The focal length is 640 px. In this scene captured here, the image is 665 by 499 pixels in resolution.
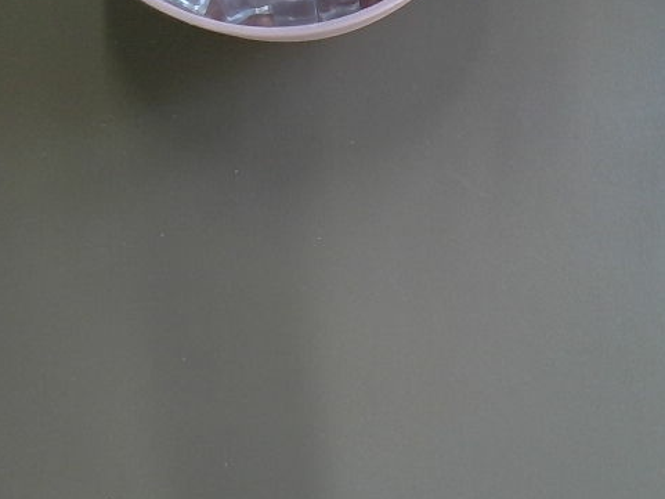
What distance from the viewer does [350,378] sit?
1.164 feet

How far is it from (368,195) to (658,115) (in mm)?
160

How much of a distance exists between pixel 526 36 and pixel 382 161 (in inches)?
3.92

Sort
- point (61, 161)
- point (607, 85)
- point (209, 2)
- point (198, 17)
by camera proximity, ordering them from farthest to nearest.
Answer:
point (61, 161) > point (607, 85) > point (209, 2) > point (198, 17)

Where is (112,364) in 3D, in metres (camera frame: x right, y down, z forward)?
(-0.123, 0.064, 0.364)

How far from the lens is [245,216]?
1.158ft

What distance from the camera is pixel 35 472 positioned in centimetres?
37.3

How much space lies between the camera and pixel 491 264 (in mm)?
344

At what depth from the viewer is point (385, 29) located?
0.341 meters

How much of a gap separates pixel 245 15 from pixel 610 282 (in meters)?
0.233

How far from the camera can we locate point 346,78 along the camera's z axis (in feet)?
1.127

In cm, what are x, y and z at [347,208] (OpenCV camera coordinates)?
(0.8, -2.3, 34.8)

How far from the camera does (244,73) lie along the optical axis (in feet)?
1.140

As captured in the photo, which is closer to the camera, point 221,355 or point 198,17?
point 198,17

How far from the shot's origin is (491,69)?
0.337 meters

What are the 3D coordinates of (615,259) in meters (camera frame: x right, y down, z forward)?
(0.154, 0.005, 0.339)

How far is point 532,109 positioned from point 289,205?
140 millimetres

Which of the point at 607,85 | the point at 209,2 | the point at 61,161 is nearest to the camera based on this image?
the point at 209,2

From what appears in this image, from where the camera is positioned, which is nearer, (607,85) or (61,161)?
(607,85)

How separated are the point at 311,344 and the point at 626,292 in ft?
0.575

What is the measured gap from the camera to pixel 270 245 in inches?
13.90

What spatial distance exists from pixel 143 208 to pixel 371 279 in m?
0.131

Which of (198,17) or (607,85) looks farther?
(607,85)
